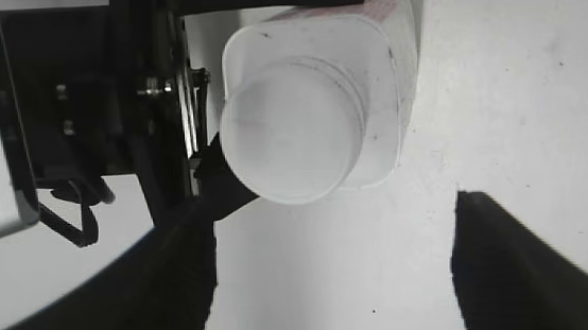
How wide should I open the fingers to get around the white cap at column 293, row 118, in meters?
0.039 meters, roughly.

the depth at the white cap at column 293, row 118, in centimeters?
Roughly 13.2 centimeters.

